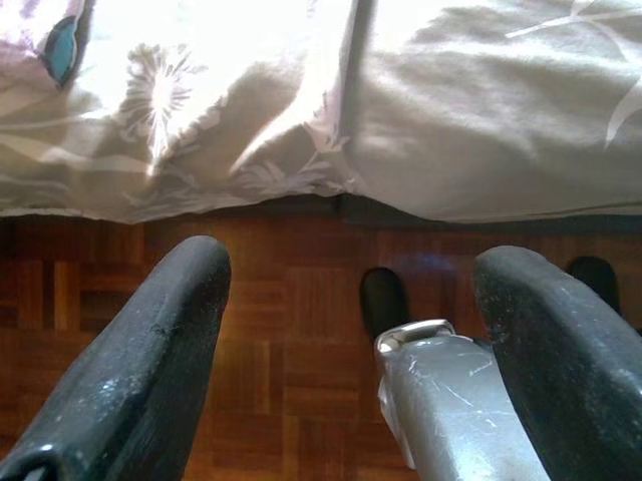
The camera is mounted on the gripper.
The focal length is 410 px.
The additional distance from the camera to the point at column 113, row 77, beyond the point at column 85, row 390, is 20 centimetres.
The additional distance from the camera to the point at column 20, row 351, beyond the point at column 396, row 141, is 52 centimetres.
The additional distance from the camera to the point at column 267, row 464, beyond the point at column 148, row 95, is 46 centimetres.
The photo places the point at column 554, row 83 at a depth of 22 centimetres.
The point at column 554, row 83 and the point at column 267, row 464 are 72 centimetres apart.
